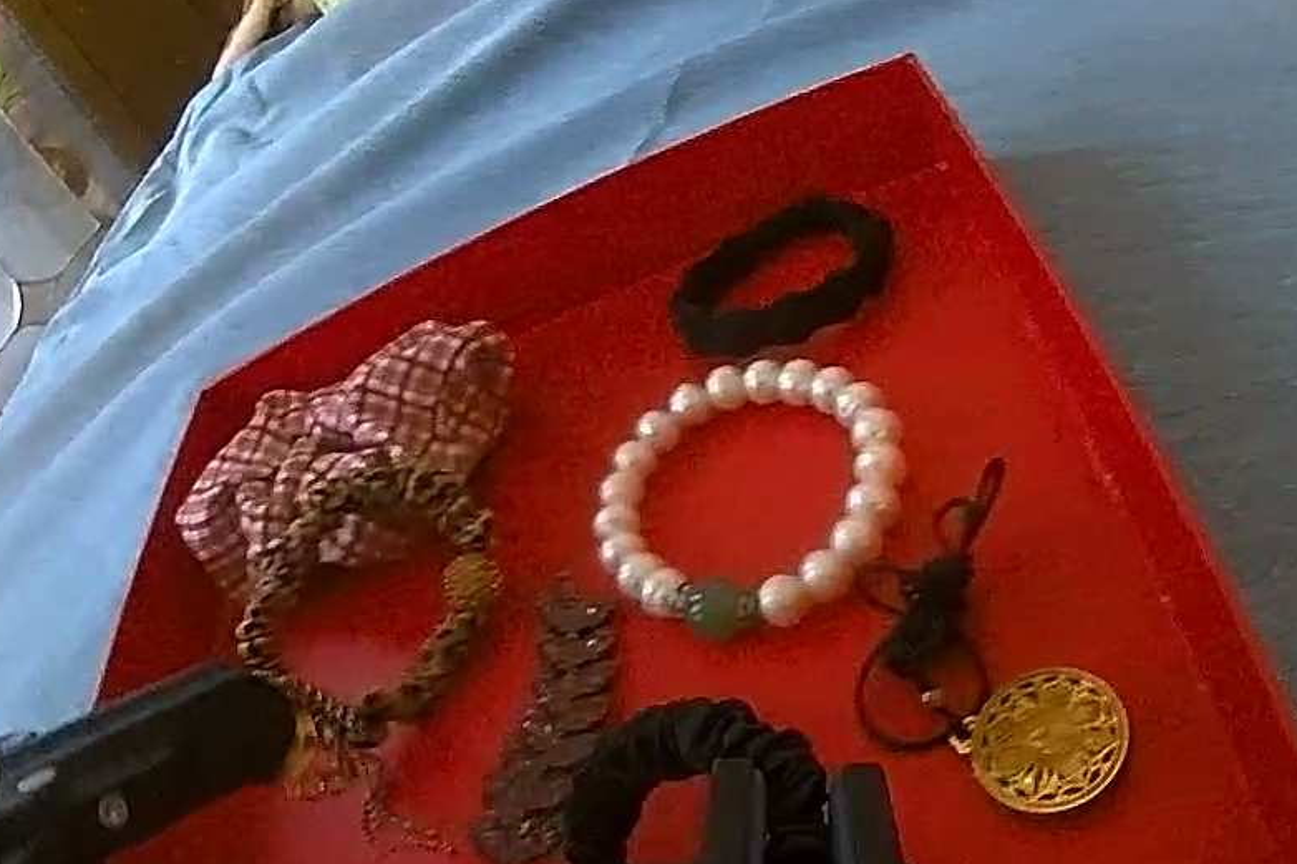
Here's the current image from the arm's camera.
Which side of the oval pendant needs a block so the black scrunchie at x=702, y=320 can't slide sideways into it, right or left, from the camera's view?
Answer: left
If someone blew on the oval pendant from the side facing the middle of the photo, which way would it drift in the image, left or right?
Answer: right
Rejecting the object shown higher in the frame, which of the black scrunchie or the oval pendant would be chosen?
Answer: the oval pendant
